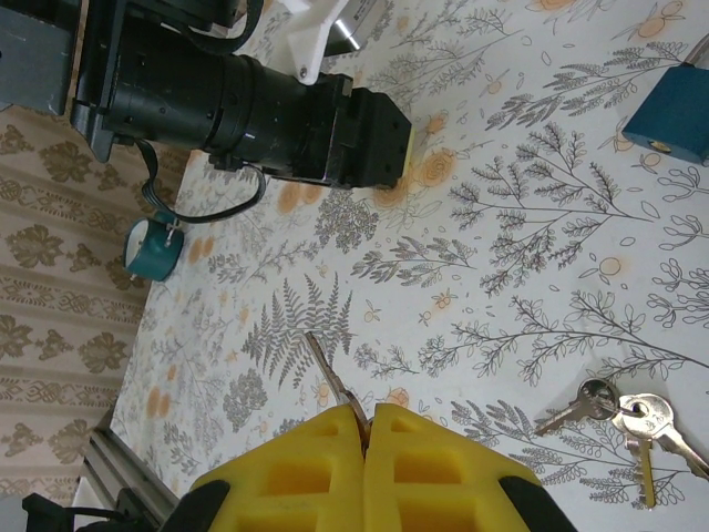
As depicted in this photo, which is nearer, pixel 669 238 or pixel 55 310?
pixel 669 238

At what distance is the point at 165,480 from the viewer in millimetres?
470

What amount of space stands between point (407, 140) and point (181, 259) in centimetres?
44.8

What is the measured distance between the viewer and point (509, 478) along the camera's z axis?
6.3 centimetres

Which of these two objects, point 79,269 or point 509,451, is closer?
point 509,451

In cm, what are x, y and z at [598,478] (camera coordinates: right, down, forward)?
(10.4, 9.2, 18.5)

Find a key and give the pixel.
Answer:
(327,376)

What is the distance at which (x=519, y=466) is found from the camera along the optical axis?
2.61 inches

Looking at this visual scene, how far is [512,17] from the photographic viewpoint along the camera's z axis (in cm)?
29.6

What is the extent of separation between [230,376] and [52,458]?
46.0 cm

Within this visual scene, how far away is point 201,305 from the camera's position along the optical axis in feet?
1.736

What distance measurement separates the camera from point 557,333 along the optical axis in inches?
8.44

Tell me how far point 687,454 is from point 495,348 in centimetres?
9.2

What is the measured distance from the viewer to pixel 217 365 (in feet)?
1.495

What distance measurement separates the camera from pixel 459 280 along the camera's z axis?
10.47 inches

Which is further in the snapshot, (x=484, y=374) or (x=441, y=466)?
(x=484, y=374)

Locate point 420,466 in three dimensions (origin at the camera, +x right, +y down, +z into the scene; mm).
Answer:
(10, 33, 71)

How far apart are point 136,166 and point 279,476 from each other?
0.808 m
